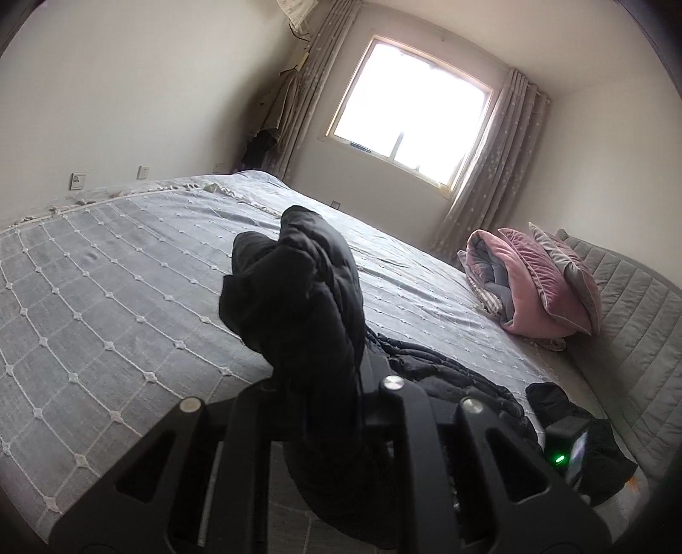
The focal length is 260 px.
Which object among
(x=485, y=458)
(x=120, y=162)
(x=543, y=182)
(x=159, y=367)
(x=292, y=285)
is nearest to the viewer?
(x=485, y=458)

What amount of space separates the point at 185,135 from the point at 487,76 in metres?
2.767

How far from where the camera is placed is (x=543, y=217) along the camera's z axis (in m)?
1.703

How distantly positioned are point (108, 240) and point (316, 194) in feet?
7.019

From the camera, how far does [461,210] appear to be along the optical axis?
2.208m

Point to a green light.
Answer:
[560, 459]

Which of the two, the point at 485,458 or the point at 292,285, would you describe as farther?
the point at 292,285

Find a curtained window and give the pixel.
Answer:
(409,123)

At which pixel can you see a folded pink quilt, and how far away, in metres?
(521,295), 0.860 metres

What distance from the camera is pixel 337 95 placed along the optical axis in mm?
2018

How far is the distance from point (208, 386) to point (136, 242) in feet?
1.144

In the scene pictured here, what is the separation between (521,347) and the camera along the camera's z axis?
33.07 inches

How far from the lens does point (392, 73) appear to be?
195.2cm

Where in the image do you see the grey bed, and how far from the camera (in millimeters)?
(106, 277), 300 millimeters

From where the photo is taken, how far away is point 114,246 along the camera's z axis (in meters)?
0.368

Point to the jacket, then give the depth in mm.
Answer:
(307, 289), 87 mm

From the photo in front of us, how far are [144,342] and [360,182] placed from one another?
2323mm

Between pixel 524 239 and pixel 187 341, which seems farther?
pixel 524 239

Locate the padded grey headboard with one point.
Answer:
(631, 319)

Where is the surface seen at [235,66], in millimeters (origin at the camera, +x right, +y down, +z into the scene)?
(-686, -1469, 1357)

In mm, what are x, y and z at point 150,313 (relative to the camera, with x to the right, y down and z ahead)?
(-253, 58, 302)

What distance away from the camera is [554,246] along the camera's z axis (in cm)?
94.7

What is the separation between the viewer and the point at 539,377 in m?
0.713
